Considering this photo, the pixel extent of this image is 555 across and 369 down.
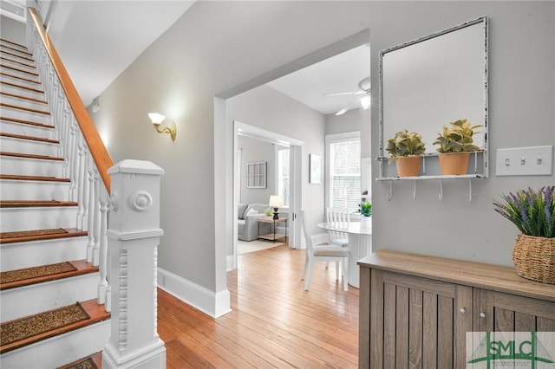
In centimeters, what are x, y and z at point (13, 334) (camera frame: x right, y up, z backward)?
(-127, -72, -128)

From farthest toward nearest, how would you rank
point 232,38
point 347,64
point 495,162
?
point 347,64
point 232,38
point 495,162

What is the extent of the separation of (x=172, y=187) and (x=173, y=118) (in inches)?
33.5

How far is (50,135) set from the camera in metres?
2.58

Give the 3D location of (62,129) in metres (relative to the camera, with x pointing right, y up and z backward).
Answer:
(-1.90, 0.48, -2.34)

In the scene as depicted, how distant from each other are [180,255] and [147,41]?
2891mm

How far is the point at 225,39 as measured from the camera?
2.58 metres

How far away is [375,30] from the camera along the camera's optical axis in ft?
5.23

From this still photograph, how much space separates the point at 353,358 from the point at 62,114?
3.09m

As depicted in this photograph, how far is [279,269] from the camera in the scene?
407 centimetres

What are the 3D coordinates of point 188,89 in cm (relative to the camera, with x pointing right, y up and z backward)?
(-101, 108, -303)

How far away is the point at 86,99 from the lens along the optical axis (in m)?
5.87

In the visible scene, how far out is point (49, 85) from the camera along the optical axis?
2725mm

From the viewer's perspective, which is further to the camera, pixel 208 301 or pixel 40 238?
pixel 208 301

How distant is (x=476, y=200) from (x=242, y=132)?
11.9 feet

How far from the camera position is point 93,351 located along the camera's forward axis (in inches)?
56.7

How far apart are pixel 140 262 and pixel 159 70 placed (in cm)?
309

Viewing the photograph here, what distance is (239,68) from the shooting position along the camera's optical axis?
2.44 m

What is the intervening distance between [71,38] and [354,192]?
540 cm

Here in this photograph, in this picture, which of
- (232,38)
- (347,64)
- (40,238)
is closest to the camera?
(40,238)

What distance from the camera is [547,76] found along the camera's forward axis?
1.09m

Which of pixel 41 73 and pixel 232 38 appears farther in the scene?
pixel 41 73

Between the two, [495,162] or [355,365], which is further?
[355,365]
